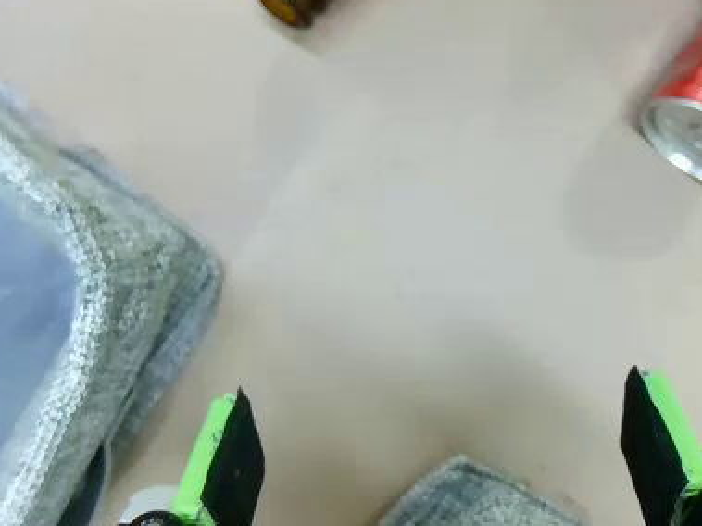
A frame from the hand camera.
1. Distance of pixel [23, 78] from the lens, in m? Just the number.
0.250
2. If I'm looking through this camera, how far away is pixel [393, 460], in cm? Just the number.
24.4
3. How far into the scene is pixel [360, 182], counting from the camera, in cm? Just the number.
25.1
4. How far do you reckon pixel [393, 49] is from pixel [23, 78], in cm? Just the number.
15.3
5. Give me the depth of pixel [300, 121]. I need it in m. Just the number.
0.252
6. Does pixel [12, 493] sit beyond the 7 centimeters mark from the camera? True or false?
True
